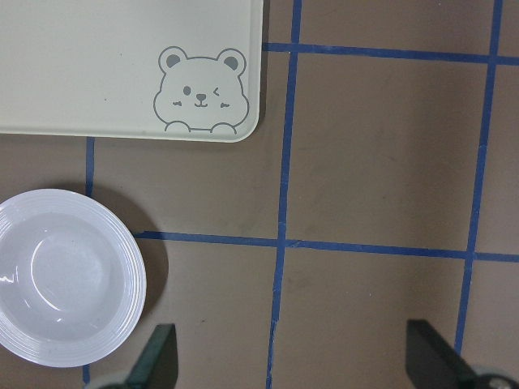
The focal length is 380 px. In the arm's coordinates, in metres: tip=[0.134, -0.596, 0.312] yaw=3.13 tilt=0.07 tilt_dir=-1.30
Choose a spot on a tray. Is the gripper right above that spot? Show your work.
Tray: at (159, 69)
Where the gripper would land: (277, 230)
Error right in the picture ≈ -0.138 m
Error up in the picture ≈ 0.198 m
Picture right, in the arm's axes = (cos(yaw), sin(yaw)) = (cos(3.13), sin(3.13)) = (-1.000, 0.012)
Picture up, in the arm's axes = (-sin(yaw), cos(yaw)) = (-0.012, -1.000)
Move = error right * picture right + error up * picture up = -0.138 * (-1.000, 0.012) + 0.198 * (-0.012, -1.000) = (0.136, -0.200) m
Target = tip + move = (0.134, -0.596) + (0.136, -0.200) = (0.270, -0.796) m
Length of the move = sqrt(0.136^2 + (-0.200)^2) = 0.242 m
Lined up (within 0.02 m)? 0.242 >= 0.02, so no
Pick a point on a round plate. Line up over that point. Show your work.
Round plate: at (73, 275)
Where the gripper would land: (277, 230)
Error right in the picture ≈ -0.259 m
Error up in the picture ≈ -0.052 m
Picture right, in the arm's axes = (cos(yaw), sin(yaw)) = (cos(3.13), sin(3.13)) = (-1.000, 0.012)
Picture up, in the arm's axes = (-sin(yaw), cos(yaw)) = (-0.012, -1.000)
Move = error right * picture right + error up * picture up = -0.259 * (-1.000, 0.012) + (-0.052) * (-0.012, -1.000) = (0.260, 0.049) m
Target = tip + move = (0.134, -0.596) + (0.260, 0.049) = (0.394, -0.547) m
Length of the move = sqrt(0.260^2 + 0.049^2) = 0.265 m
Lined up to begin with (within 0.02 m)? 0.265 >= 0.02, so no
